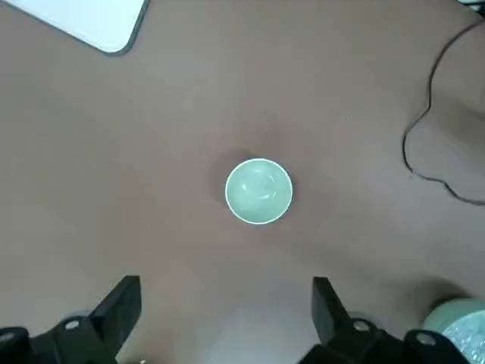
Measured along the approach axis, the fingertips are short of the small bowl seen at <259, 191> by 41.4 centimeters.
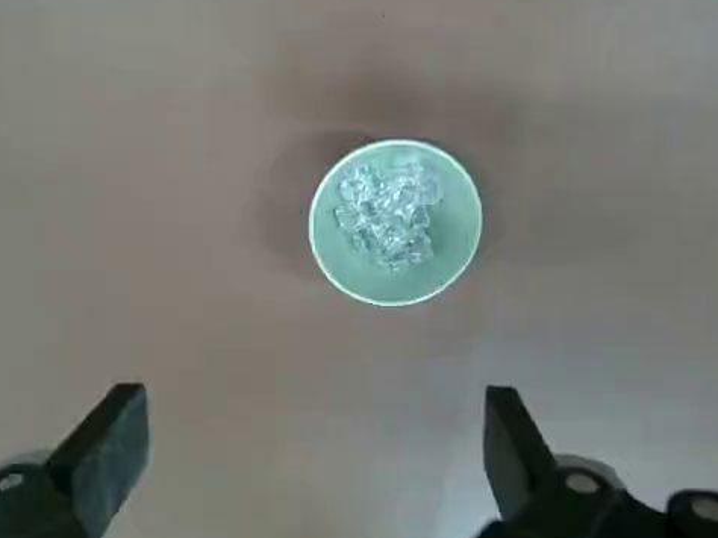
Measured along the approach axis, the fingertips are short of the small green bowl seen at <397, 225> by 27.7 centimeters.
